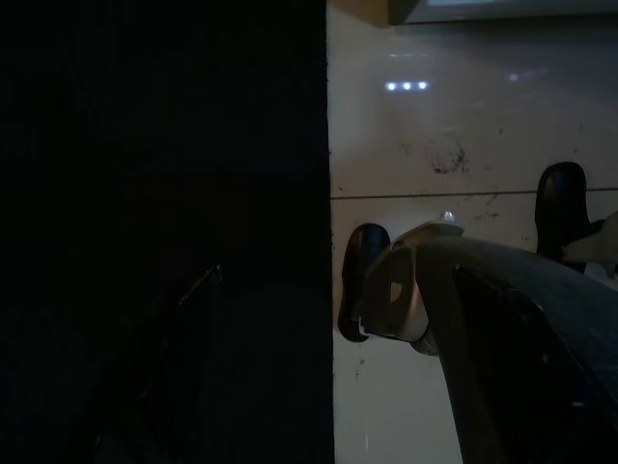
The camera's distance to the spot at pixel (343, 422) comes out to 0.673 metres.
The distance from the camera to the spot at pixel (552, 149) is 0.604 metres.
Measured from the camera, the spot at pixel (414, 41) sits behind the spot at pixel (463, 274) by 0.473 metres.
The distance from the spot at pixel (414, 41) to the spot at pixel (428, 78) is 0.058 metres.
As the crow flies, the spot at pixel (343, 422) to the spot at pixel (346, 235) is 0.330 metres.
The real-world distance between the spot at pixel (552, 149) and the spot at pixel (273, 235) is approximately 0.458 metres.
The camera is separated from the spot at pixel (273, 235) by 0.615 metres.
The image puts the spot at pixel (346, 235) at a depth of 0.622 metres.
